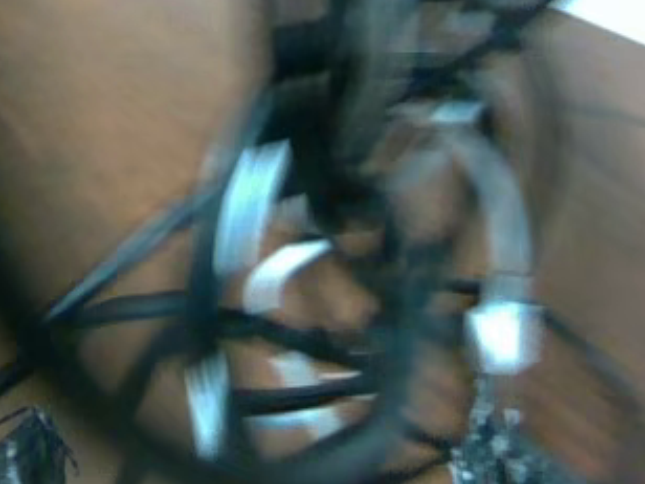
Prompt: Depth to the surface at column 543, row 401, please. Report lengths in cm.
Response: ~32.9cm.

Prompt: Is the surface at column 532, row 229 less than 20cm away from where the picture was taken?
Response: No.

Prompt: Tell me the distance between the camera and the surface at column 574, row 275. Report lengths in cm.
Response: ~37.4cm.

Prompt: At what distance from the camera does the surface at column 633, row 156 appear? Report lengths in cm.
Response: ~42.9cm.

Prompt: does the surface at column 109, row 139 exceed 30cm in distance from the camera
Response: Yes.

Prompt: what depth is the surface at column 185, row 114 at
Report lengths in cm.
Response: ~43.9cm.

